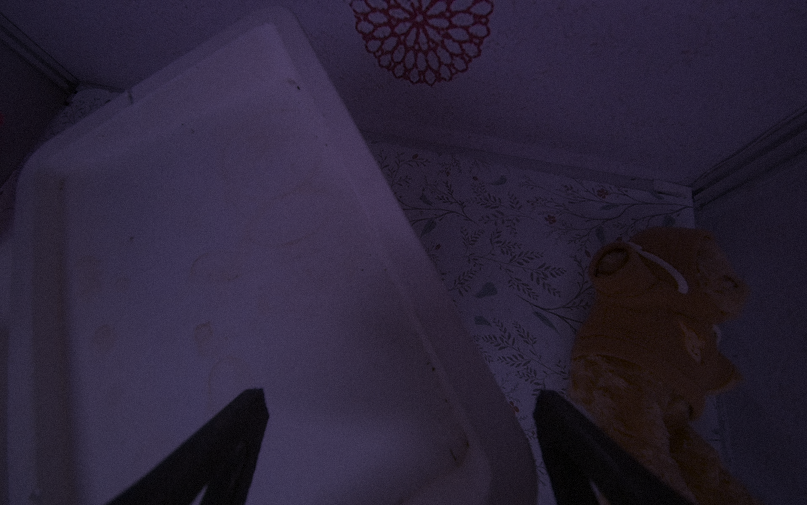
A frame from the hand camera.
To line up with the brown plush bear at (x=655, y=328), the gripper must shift right.
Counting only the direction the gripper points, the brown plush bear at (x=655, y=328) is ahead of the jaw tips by 15.3 cm.
